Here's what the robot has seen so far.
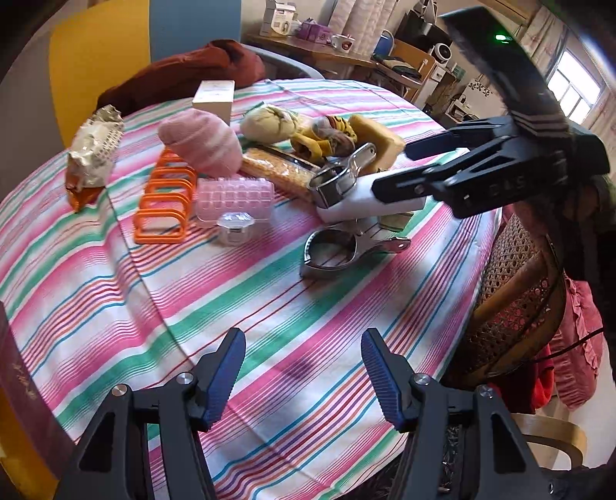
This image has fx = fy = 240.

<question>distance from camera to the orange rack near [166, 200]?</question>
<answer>0.173 m</answer>
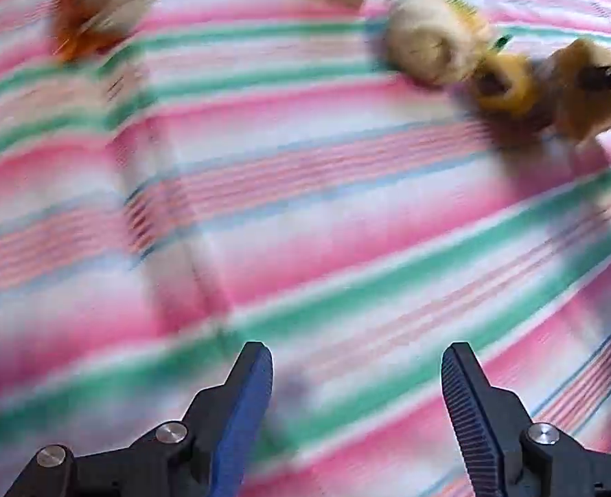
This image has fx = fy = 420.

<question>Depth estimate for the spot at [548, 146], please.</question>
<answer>0.273 m</answer>
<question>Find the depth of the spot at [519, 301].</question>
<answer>0.209 m</answer>
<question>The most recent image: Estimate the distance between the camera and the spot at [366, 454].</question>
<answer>0.161 m</answer>
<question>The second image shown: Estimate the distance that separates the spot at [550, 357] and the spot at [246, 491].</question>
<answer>0.173 m</answer>
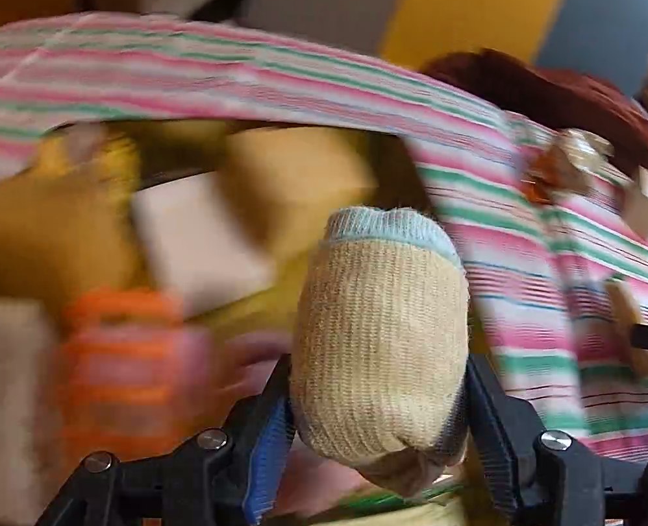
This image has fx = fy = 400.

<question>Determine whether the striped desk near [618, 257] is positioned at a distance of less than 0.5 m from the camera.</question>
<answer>yep</answer>
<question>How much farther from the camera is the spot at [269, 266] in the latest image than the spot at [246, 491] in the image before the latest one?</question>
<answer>0.073 m</answer>
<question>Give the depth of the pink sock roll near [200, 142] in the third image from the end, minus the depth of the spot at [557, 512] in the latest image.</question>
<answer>0.115 m</answer>
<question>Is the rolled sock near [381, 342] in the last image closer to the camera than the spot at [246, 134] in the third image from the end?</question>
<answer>yep</answer>
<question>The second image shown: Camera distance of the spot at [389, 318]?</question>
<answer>0.187 m</answer>
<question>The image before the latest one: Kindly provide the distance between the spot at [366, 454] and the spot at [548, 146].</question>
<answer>0.255 m</answer>
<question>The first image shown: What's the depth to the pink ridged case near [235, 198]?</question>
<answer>0.175 m</answer>
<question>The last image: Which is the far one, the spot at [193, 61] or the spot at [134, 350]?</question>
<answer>the spot at [193, 61]</answer>
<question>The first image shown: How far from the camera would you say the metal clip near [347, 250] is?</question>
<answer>0.209 m</answer>
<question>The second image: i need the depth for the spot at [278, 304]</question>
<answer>0.178 m</answer>
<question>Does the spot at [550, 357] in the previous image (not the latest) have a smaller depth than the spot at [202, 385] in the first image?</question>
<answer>nope</answer>
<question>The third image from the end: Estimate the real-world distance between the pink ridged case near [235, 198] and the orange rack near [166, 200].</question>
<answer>0.066 m</answer>
